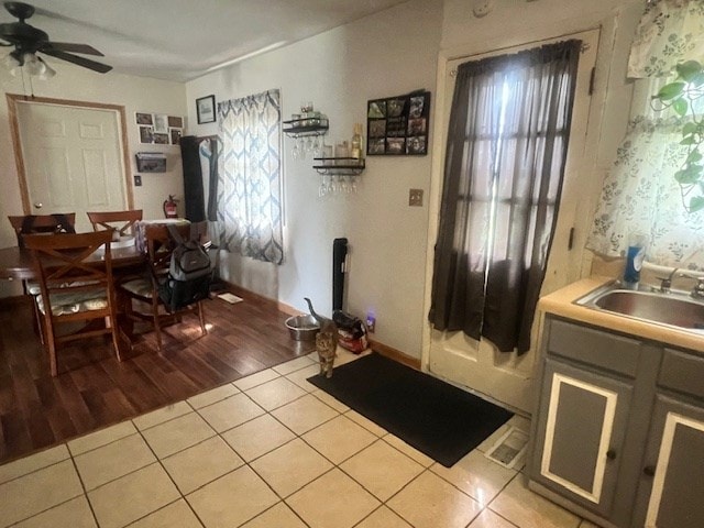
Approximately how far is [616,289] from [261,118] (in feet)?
10.4

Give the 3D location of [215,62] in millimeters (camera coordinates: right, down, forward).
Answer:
(-1342, -1977, 3881)

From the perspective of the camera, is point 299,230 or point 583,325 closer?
point 583,325

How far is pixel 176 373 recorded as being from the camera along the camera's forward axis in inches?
106

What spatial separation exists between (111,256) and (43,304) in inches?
19.0

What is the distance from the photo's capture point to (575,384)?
1.51 meters

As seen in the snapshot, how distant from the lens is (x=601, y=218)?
1.86 m

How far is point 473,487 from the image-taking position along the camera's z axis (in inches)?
69.1

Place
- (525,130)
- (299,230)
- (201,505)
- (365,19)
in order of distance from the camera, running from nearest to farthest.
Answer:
1. (201,505)
2. (525,130)
3. (365,19)
4. (299,230)

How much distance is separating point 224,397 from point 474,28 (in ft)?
8.49

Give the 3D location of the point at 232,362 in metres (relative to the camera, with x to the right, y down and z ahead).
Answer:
(-0.87, 0.71, 2.87)

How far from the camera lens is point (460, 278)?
2.42 m

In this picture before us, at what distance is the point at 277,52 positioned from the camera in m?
3.44

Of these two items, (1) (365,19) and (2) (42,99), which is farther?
(2) (42,99)

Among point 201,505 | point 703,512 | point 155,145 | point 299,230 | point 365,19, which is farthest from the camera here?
point 155,145

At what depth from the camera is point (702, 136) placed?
5.05ft

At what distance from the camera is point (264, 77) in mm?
3625

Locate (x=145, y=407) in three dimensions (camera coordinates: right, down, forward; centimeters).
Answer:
(-120, 83, 230)

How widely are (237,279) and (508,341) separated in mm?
3167

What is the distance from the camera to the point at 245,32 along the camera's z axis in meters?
3.05

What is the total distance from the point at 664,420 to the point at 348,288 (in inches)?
87.8

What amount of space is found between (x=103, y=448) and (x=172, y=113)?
12.9ft
